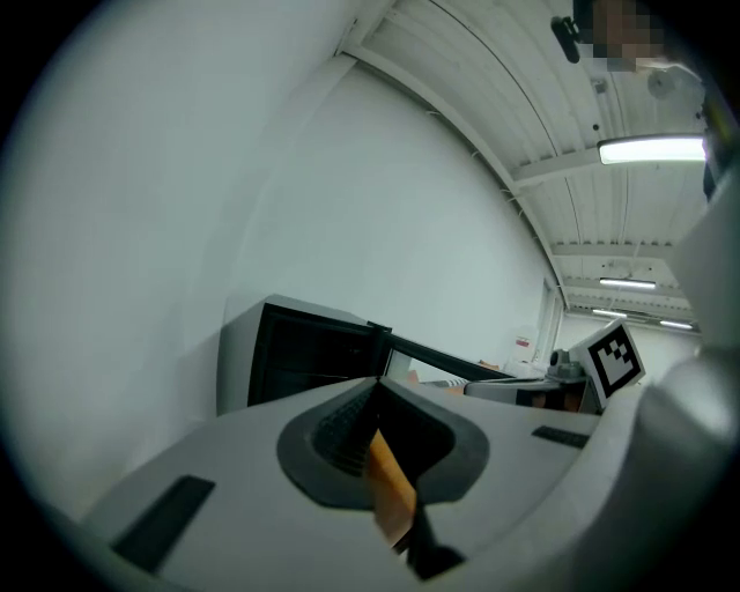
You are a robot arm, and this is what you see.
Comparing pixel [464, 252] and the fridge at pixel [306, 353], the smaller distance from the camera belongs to the fridge at pixel [306, 353].
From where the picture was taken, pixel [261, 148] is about 569 millimetres away.
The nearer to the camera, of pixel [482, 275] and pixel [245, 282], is pixel [245, 282].
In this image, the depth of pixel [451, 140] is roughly 1161 millimetres.
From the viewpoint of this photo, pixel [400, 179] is 958 millimetres away.
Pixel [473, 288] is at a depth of 1358 millimetres.
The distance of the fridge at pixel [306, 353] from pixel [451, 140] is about 1892 millimetres.
